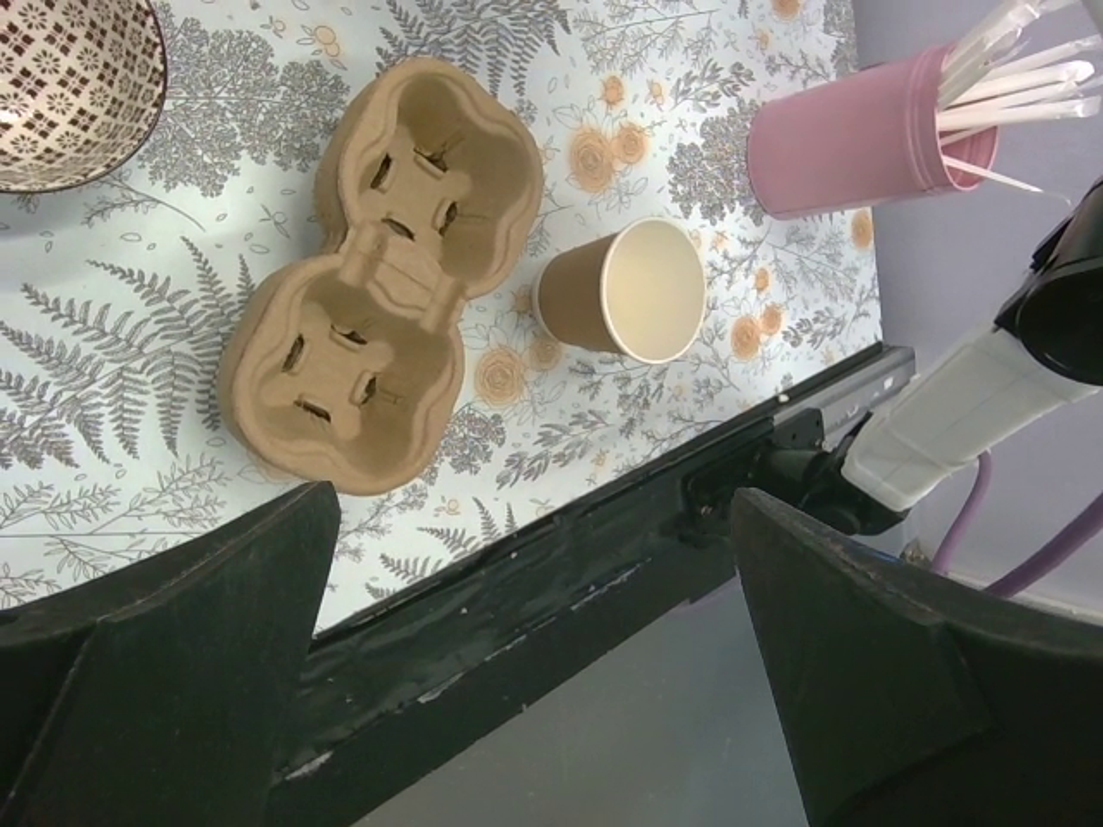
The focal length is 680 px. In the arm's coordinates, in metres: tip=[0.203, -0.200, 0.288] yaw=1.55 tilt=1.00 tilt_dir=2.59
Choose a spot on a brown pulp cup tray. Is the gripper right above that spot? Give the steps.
Brown pulp cup tray: pixel (342, 362)
Where the gripper would land: (272, 437)
Gap right in the picture ≈ 0.047 m
Gap up in the picture ≈ 0.034 m
Picture right, in the arm's axes = (cos(yaw), sin(yaw)) = (cos(1.55), sin(1.55)) = (0.021, 1.000)
Picture up, in the arm's axes = (-sin(yaw), cos(yaw)) = (-1.000, 0.021)
Move = gap right × picture right + gap up × picture up = 0.047 × (0.021, 1.000) + 0.034 × (-1.000, 0.021) = (-0.033, 0.048) m
New position = tip + move = (0.203, -0.200) + (-0.033, 0.048) = (0.170, -0.152) m
Length of the move = √((-0.033)² + 0.048²) = 0.058 m
Lined up (within 0.02 m)? 0.058 ≥ 0.02, so no
